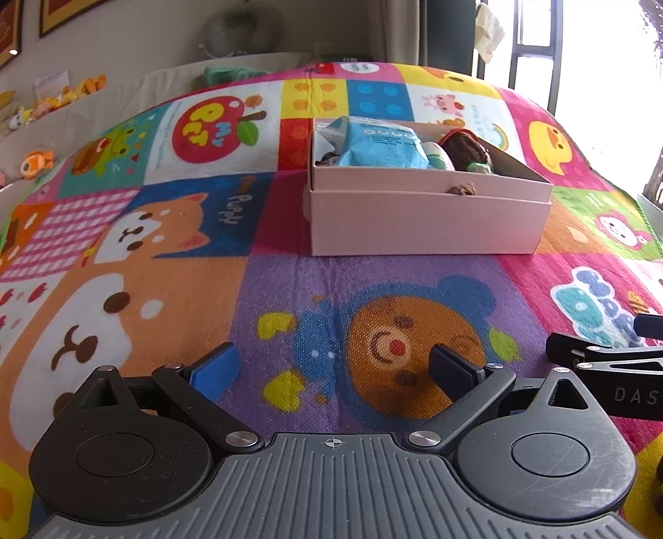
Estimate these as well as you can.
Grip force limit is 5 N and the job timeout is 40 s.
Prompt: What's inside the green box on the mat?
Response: The box is pink, not green.

Prompt: How far off is the spot at (x=468, y=151) from the pink cardboard box at (x=427, y=220)? (in cm) Roughly is fine. Number only.
Response: 10

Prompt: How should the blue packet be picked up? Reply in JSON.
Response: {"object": "blue packet", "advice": "grip it gently so the soft wrapping isn't crushed or torn"}

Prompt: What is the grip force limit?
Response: The grip force limit is 5 N.

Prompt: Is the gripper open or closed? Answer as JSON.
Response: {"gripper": "open"}

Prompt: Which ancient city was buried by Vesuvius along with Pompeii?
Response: Herculaneum was also buried when Vesuvius erupted in AD 79.

